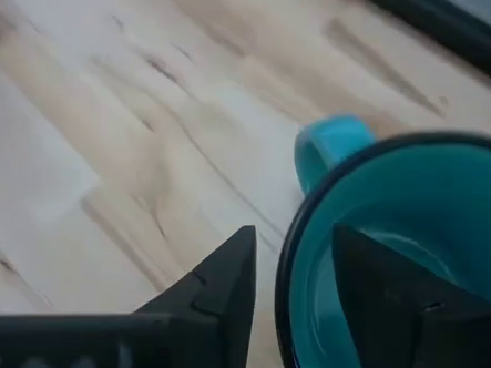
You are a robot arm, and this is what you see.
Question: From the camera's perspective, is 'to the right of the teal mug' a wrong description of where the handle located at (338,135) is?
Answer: Yes

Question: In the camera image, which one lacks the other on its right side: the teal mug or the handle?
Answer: The teal mug

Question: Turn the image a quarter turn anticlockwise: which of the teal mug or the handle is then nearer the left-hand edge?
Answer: The handle

